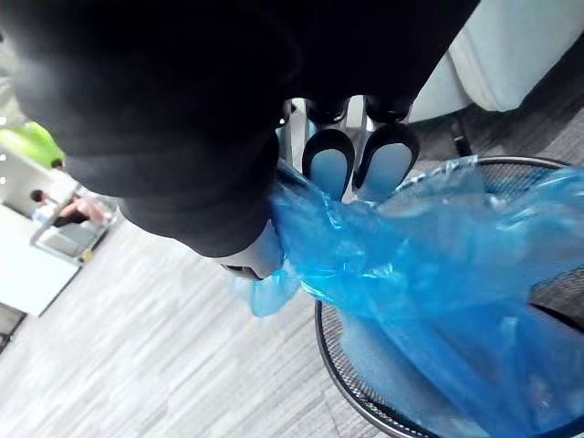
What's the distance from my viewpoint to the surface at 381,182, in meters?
0.103 meters.
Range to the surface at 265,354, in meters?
0.661 meters or so.
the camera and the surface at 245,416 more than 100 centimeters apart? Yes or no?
No.
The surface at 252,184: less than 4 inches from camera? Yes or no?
Yes.
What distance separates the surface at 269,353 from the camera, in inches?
Approximately 25.7 inches.
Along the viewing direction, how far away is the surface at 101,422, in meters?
The surface at 101,422 sits about 1.028 meters away.
